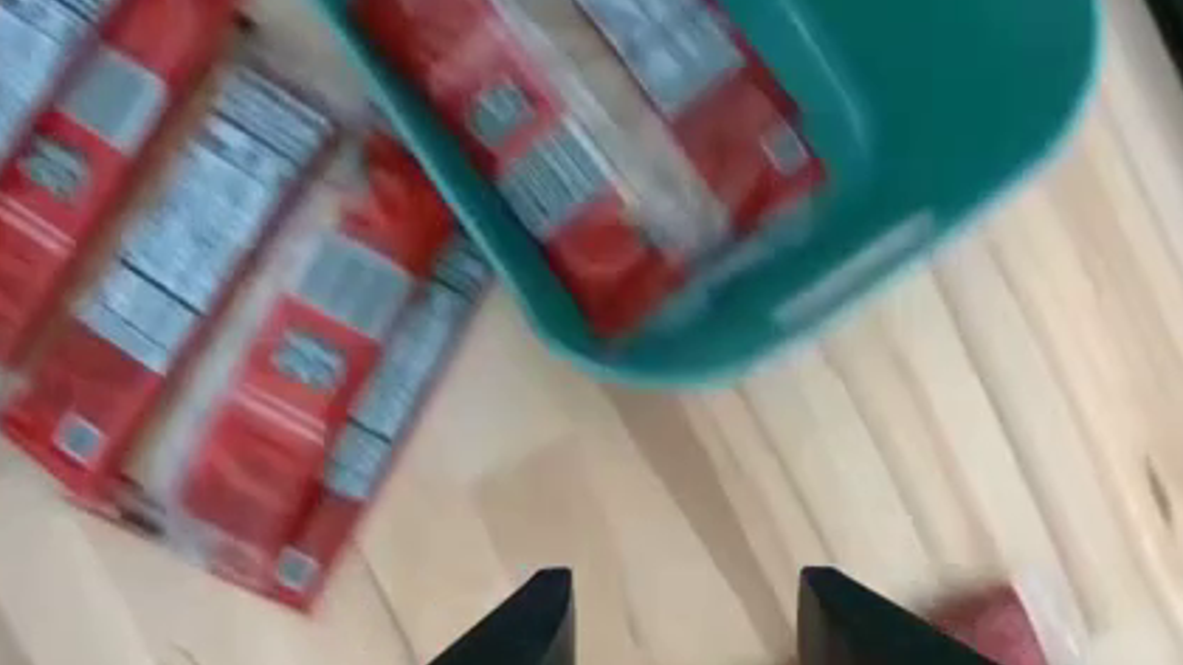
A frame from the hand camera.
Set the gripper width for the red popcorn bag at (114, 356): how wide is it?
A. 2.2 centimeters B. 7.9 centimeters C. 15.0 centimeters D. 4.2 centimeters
D
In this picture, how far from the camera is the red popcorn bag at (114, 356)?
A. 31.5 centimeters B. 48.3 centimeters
A
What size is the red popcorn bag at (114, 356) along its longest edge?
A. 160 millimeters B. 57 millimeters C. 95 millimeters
A
